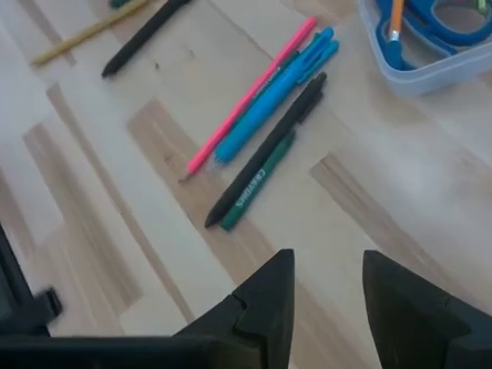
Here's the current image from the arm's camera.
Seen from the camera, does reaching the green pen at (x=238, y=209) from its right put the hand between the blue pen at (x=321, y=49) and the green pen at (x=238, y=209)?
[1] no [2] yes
2
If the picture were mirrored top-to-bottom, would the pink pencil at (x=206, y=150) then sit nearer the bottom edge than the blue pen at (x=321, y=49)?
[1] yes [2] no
2
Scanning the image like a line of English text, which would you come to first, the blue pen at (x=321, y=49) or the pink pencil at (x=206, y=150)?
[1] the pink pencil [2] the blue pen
1
